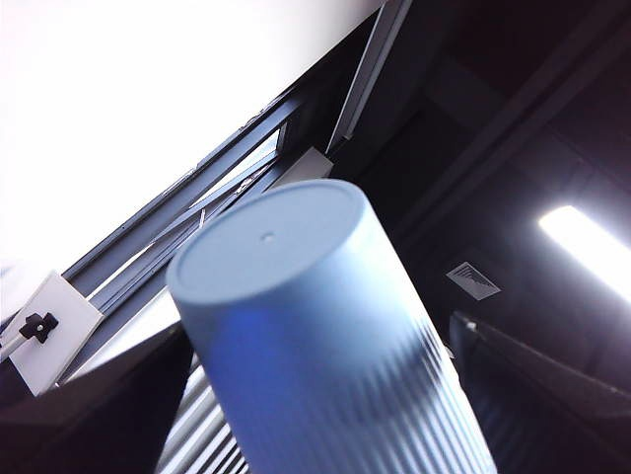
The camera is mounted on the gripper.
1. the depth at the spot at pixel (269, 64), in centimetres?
147.7 cm
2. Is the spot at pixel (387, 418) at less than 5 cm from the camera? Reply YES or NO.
NO
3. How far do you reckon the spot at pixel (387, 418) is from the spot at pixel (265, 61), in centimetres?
149.1 cm
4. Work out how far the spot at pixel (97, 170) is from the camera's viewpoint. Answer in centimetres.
116.0 cm
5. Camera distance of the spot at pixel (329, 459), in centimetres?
10.3 cm
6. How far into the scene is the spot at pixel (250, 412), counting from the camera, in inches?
4.1 in
